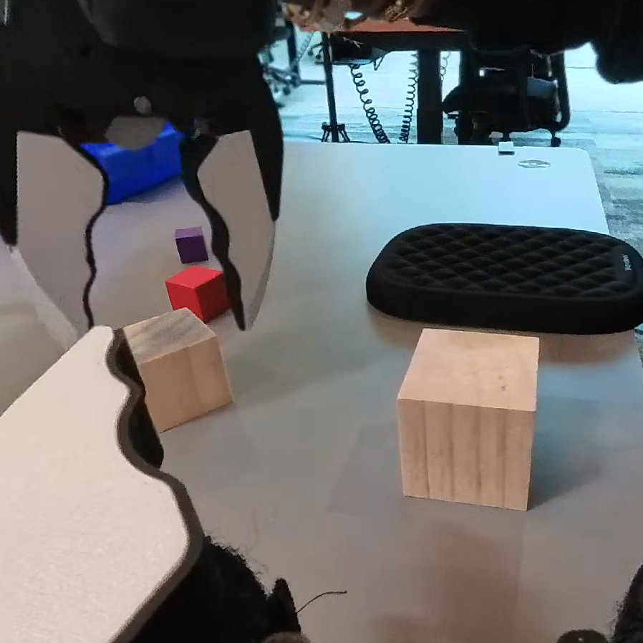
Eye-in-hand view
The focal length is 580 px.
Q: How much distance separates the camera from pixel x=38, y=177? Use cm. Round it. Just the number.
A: 23
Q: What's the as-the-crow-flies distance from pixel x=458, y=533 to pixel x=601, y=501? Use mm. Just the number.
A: 60
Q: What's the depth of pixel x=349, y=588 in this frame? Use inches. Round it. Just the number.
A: 8
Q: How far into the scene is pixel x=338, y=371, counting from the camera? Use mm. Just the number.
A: 315
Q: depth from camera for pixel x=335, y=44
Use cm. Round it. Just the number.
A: 199
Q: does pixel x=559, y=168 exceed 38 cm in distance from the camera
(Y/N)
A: Y
